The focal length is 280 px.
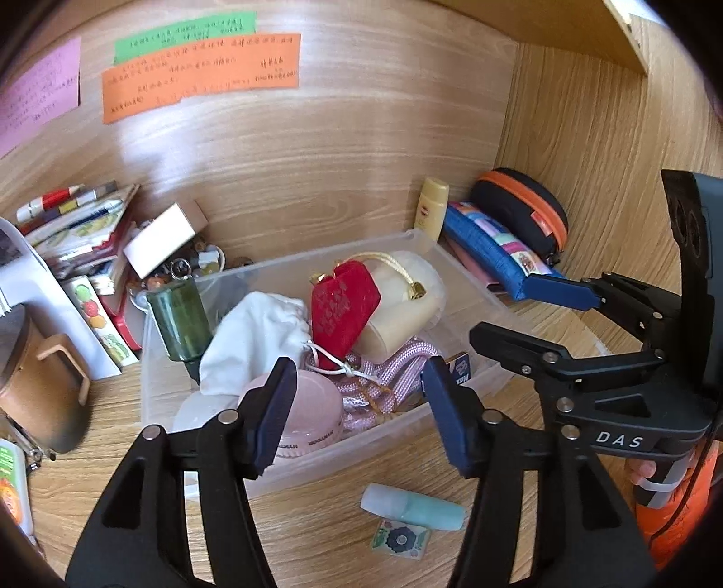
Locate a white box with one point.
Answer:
(163,235)

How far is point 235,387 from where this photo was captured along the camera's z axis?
0.14m

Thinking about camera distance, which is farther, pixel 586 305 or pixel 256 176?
pixel 256 176

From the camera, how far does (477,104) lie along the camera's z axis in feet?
1.00

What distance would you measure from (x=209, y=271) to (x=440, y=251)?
21.4 cm

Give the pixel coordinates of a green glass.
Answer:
[181, 317]

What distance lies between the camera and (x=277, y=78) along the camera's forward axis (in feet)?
0.67

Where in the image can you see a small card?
(400,538)

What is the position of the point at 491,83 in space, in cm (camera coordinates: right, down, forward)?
(18.8, -30.4, 28.4)

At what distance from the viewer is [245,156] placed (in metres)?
0.25

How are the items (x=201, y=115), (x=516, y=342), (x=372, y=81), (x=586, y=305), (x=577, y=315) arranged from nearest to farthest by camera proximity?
1. (x=516, y=342)
2. (x=586, y=305)
3. (x=201, y=115)
4. (x=372, y=81)
5. (x=577, y=315)

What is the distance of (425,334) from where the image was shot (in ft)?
0.88

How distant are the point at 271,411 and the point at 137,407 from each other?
20.1cm

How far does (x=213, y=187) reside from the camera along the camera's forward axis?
0.820 feet

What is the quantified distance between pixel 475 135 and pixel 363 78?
0.19 metres

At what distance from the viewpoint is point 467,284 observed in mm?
222

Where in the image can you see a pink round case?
(307, 416)

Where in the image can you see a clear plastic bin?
(449, 261)

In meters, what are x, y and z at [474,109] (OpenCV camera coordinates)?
(0.162, -0.262, 0.308)

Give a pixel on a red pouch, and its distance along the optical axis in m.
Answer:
(344, 308), 0.174 m

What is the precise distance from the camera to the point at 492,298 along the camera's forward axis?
20.2 centimetres

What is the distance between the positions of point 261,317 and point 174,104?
226 mm
